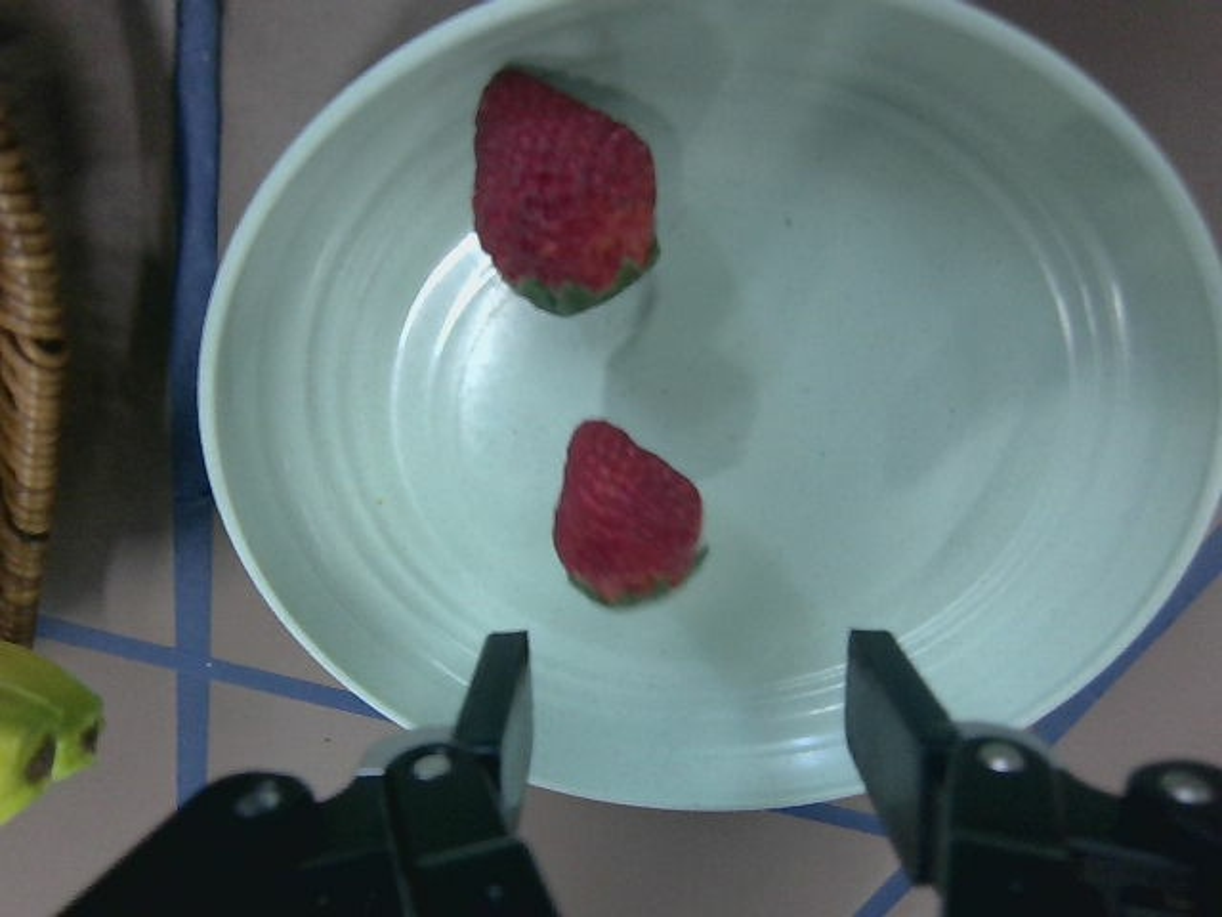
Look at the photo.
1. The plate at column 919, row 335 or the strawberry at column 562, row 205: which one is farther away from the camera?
the plate
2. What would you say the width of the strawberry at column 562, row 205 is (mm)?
29 mm
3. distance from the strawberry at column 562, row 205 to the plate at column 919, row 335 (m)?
0.08 m
